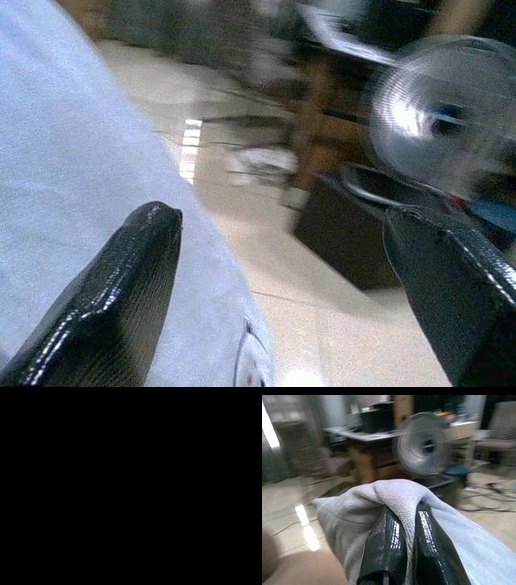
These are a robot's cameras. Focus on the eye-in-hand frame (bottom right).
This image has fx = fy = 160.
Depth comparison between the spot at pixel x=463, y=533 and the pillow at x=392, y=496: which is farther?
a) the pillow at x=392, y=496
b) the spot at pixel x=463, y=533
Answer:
b
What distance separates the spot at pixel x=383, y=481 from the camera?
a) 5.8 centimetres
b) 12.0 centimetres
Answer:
b
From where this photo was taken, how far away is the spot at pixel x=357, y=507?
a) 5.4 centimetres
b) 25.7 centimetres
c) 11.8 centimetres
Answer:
c
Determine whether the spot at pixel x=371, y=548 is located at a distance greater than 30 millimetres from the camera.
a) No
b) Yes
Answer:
b
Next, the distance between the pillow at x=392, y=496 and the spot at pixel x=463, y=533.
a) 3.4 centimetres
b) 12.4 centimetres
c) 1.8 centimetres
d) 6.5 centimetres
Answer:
d
